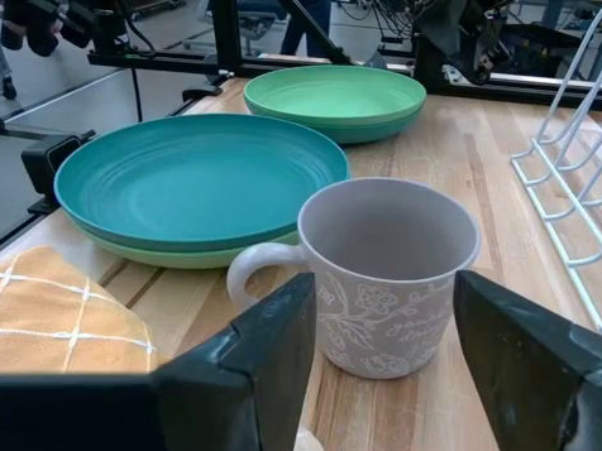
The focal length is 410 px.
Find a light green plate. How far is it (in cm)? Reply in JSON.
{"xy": [323, 95], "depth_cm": 64.9}
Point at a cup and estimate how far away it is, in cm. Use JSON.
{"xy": [390, 238], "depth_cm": 29.9}
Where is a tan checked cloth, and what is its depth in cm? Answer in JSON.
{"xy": [33, 321], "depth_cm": 19.4}
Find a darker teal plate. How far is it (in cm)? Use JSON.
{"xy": [187, 183], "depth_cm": 42.7}
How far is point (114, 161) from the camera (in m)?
0.414
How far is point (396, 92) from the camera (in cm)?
62.6
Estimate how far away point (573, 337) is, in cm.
6.8
